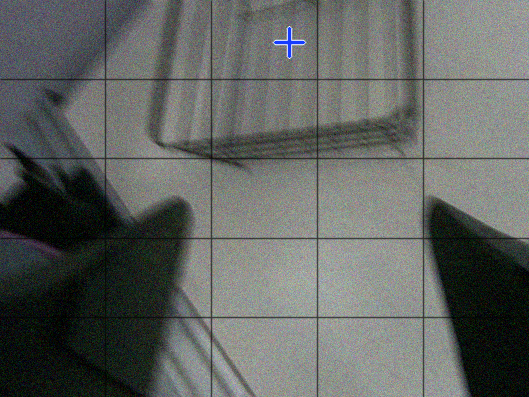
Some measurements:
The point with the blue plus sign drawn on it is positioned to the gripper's left.
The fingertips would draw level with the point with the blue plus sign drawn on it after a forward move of three hundred fifty-four millimetres.
